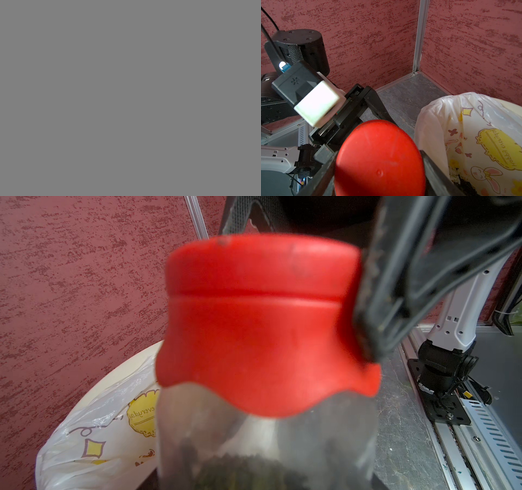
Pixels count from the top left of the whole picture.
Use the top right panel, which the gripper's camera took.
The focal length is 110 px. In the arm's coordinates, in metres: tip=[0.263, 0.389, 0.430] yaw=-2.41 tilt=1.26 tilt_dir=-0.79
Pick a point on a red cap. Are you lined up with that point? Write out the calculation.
Red cap: at (380, 161)
Spot straight below the gripper: (378, 158)
Gap right in the picture ≈ 0.005 m
Gap up in the picture ≈ -0.008 m
Picture right, in the arm's axes = (cos(yaw), sin(yaw)) = (cos(-2.41), sin(-2.41)) = (-0.744, -0.668)
Picture up, in the arm's axes = (-sin(yaw), cos(yaw)) = (0.668, -0.744)
Move = gap right * picture right + gap up * picture up = 0.005 * (-0.744, -0.668) + (-0.008) * (0.668, -0.744) = (-0.009, 0.003) m
New position = tip + move = (0.263, 0.389) + (-0.009, 0.003) = (0.254, 0.392) m
Length of the move = sqrt((-0.009)^2 + 0.003^2) = 0.009 m
Lined up (within 0.02 m)? 0.009 < 0.02, so yes
